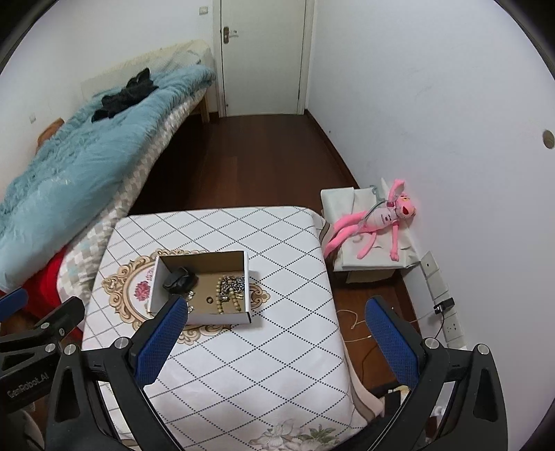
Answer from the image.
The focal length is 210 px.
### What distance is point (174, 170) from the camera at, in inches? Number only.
53.7

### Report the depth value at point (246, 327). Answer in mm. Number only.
367

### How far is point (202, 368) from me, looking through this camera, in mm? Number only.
310

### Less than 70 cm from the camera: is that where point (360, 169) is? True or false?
false

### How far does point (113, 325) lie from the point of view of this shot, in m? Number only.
0.332

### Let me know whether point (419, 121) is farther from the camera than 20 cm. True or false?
true

